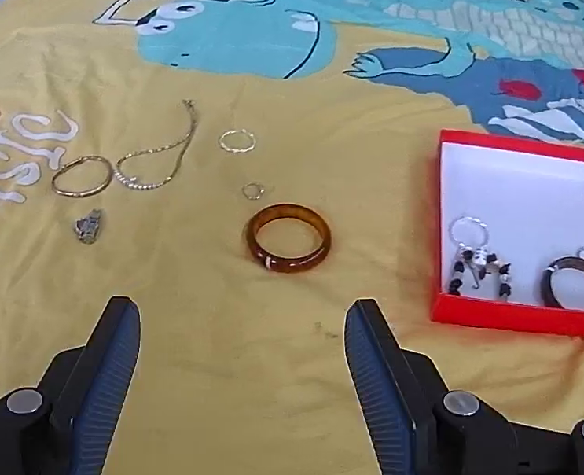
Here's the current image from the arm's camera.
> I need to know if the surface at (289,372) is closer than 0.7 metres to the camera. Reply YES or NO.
YES
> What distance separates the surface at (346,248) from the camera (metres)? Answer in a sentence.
The camera is separated from the surface at (346,248) by 0.42 metres.
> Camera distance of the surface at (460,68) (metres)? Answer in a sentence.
The estimated depth of the surface at (460,68) from the camera is 0.63 metres.
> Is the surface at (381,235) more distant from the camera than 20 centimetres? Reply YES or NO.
YES
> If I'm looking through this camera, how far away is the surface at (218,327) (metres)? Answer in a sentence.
The estimated depth of the surface at (218,327) from the camera is 0.37 metres.
